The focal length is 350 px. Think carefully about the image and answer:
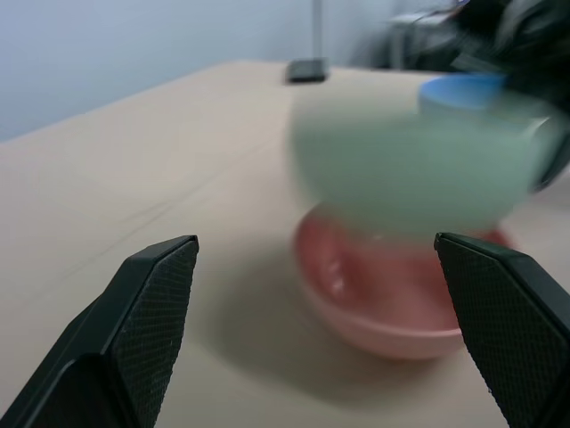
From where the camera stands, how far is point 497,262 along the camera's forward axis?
0.243ft

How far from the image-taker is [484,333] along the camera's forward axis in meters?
0.078

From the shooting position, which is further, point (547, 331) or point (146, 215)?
point (146, 215)

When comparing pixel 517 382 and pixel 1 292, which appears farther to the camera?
pixel 1 292

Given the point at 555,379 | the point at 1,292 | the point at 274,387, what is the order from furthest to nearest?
the point at 1,292 > the point at 274,387 > the point at 555,379

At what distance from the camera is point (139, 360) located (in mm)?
64

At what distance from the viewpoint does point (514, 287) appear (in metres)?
0.068

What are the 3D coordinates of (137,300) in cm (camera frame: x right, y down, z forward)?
(-2.7, 1.6, 6.5)

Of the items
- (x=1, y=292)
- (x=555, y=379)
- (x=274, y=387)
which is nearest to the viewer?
(x=555, y=379)

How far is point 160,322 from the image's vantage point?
0.073 metres

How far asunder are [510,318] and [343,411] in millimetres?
141

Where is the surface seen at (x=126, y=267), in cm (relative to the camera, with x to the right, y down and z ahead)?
(-3.4, 1.1, 7.4)

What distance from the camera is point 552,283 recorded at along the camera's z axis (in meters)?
0.066

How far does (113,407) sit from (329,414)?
15.2 cm

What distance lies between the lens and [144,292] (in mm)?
67

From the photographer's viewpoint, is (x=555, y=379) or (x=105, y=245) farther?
(x=105, y=245)

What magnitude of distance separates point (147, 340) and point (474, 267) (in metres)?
0.074

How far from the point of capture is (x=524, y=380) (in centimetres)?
6.5

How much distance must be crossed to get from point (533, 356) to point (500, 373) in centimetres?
1.1

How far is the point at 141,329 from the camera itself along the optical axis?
65mm

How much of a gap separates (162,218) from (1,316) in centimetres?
14.7

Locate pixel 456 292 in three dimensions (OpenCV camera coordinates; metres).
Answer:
(0.045, 0.020, 0.092)
